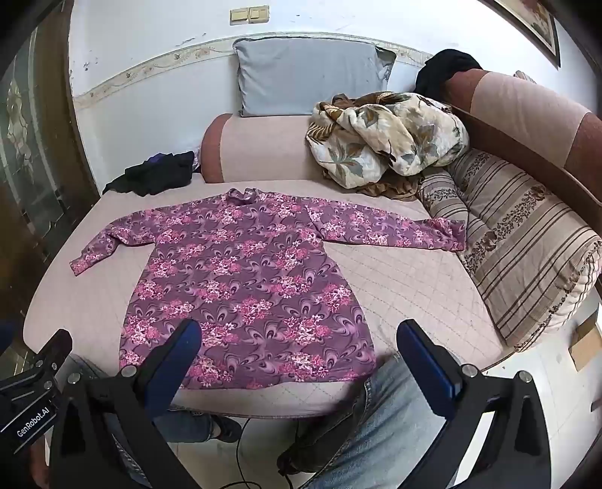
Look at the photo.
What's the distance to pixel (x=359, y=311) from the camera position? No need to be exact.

about 14 inches

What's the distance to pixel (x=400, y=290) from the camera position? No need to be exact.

about 17 inches

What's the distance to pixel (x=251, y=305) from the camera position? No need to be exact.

about 15 inches

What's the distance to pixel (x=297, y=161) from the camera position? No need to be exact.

about 30 inches

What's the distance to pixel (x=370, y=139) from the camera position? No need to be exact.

about 23 inches

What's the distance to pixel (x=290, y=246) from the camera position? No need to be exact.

about 19 inches

